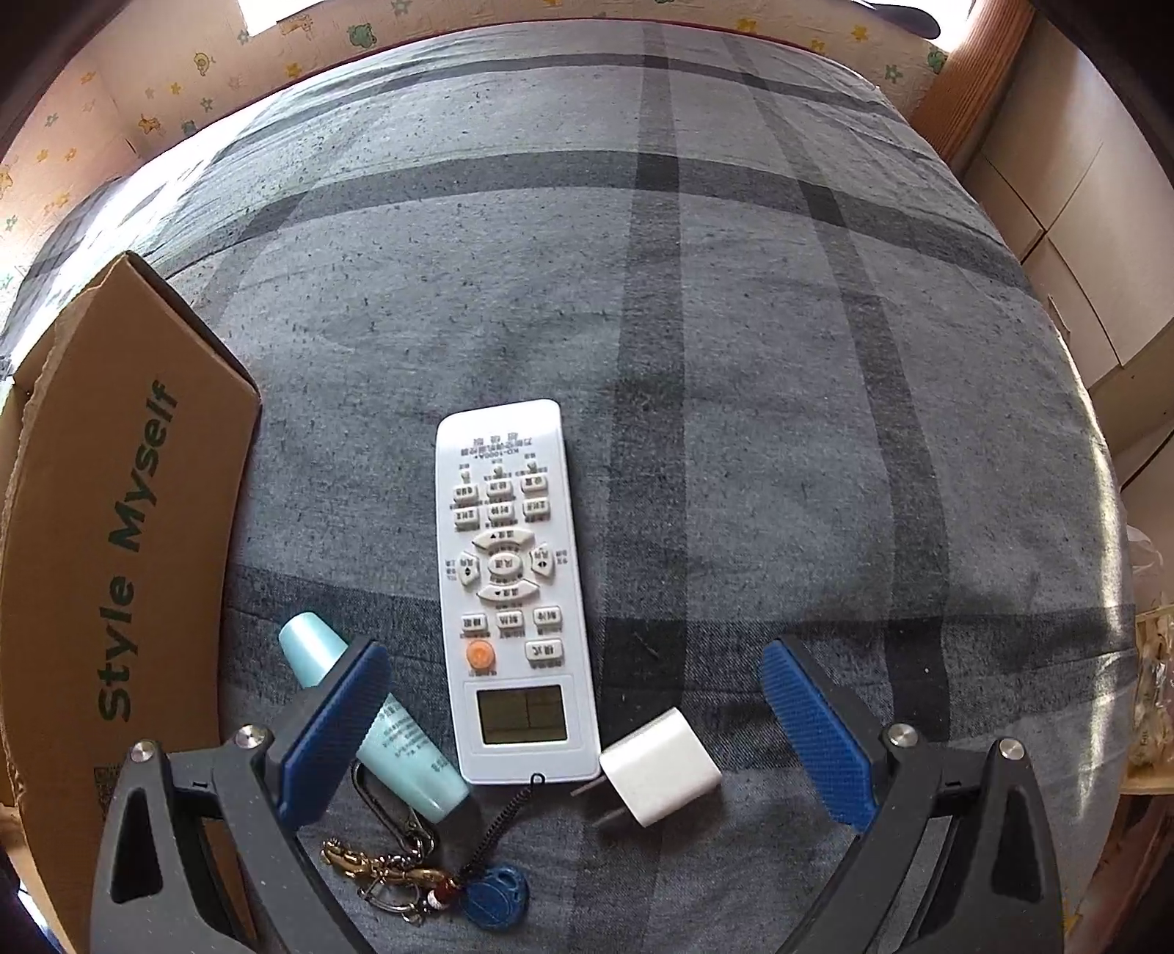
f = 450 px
Suppose the image is rotated 180 degrees. Which of the white remote control or the white charger plug would end up nearer the bottom edge?
Answer: The white remote control.
If the image were displayed upside down on a monitor, which of the white charger plug or the white remote control would a viewer see further up the screen?
Answer: The white charger plug.
